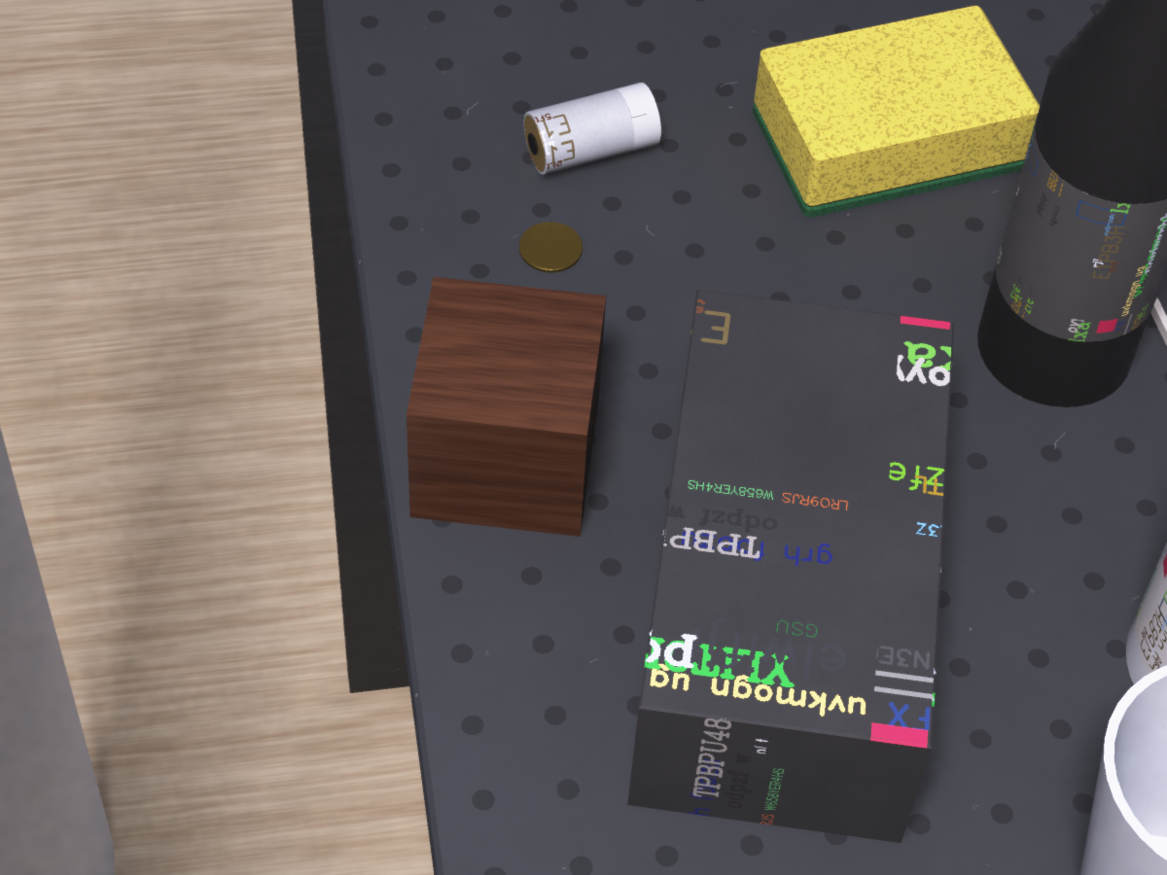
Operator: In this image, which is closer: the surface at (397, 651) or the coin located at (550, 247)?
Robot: coin located at (550, 247)
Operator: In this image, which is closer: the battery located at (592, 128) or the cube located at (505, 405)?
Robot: cube
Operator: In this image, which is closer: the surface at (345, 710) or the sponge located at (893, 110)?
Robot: sponge located at (893, 110)
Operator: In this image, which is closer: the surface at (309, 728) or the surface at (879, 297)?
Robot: surface at (879, 297)
